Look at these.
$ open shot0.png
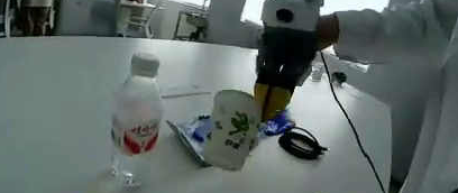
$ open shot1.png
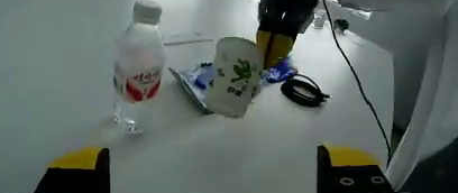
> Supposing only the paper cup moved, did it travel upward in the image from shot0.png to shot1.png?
yes
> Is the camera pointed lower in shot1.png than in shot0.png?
yes
